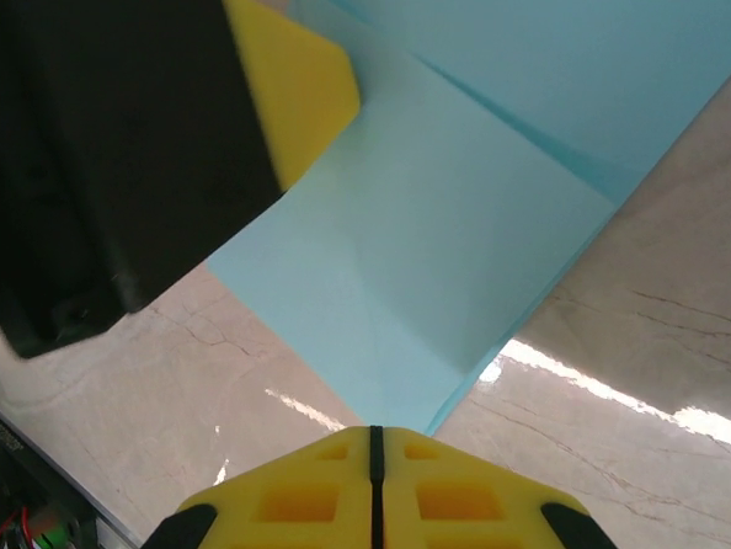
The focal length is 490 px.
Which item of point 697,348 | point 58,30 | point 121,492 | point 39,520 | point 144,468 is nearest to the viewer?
point 58,30

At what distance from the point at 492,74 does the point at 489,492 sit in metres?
0.08

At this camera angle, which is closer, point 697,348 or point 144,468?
point 697,348

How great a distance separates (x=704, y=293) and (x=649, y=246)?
0.01m

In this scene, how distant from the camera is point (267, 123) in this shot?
88mm

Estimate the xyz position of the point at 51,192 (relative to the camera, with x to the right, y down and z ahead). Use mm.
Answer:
(-53, -14, 82)

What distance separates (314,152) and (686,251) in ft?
0.24

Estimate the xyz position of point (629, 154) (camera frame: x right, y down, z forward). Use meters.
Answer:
(0.050, -0.023, 0.091)

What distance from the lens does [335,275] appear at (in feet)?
0.46

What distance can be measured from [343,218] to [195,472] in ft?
0.48

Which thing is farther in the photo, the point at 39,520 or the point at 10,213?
the point at 39,520

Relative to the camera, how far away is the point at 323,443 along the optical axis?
0.08m

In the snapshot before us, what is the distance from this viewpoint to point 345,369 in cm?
14.7

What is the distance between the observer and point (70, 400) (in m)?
0.27

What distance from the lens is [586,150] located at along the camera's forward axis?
95mm

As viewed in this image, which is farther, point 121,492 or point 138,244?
point 121,492

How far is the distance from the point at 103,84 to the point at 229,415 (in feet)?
0.46

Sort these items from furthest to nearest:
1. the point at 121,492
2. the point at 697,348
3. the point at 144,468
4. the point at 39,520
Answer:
the point at 39,520 > the point at 121,492 > the point at 144,468 > the point at 697,348

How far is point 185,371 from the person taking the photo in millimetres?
195

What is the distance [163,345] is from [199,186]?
0.440ft

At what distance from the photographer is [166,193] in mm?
83

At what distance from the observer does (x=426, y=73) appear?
0.11 metres

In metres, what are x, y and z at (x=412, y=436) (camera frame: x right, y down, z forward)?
(0.008, 0.028, 0.084)
